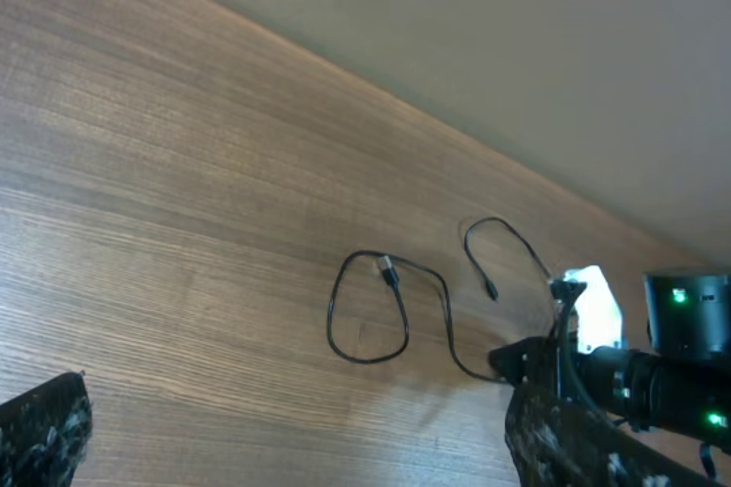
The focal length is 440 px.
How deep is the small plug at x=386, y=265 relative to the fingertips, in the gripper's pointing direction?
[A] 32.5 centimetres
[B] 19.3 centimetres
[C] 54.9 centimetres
A
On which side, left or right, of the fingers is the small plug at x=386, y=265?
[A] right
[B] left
A
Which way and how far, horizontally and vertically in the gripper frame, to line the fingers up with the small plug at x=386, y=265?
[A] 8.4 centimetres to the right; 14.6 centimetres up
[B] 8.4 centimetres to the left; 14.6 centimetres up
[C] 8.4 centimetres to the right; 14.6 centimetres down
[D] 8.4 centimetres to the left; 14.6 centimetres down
C
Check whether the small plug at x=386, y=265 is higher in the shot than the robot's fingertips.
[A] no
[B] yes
B
